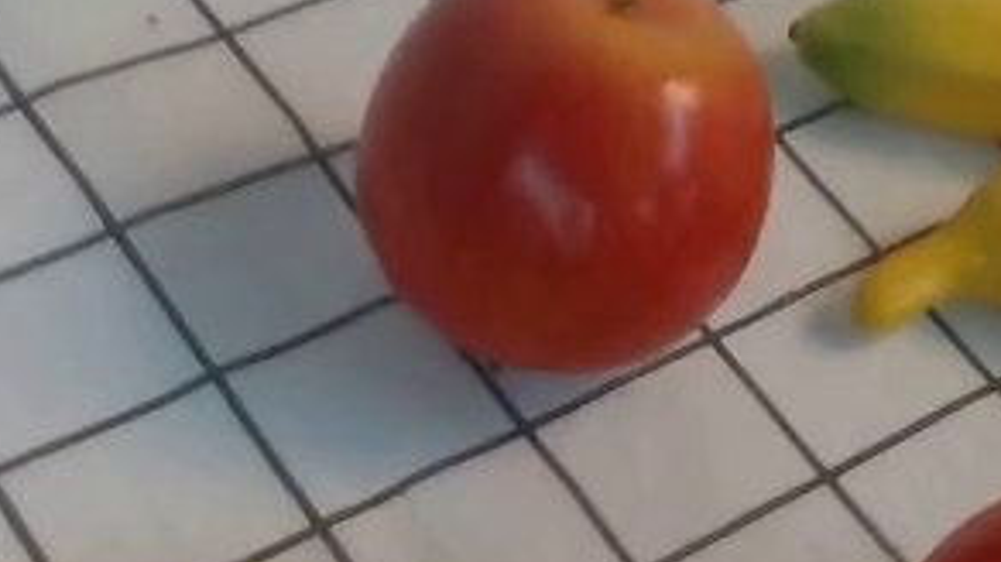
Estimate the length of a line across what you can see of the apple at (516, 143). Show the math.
Physical size ≈ 7.8 cm
Opposite edges: (371, 95), (758, 224)
Size in the image = √((758 − 371)² + (224 − 95)²) = 408 px
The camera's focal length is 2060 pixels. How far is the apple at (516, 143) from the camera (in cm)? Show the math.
Distance = focal length × physical size ÷ size in the image = 2060 × 7.8 ÷ 408 = 39.4 cm
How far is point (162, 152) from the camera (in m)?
0.452
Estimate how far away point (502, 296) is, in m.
0.384
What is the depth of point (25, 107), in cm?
45.3
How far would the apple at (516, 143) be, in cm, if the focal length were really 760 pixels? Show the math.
Distance = focal length × physical size ÷ size in the image = 760 × 7.8 ÷ 408 = 14.5 cm
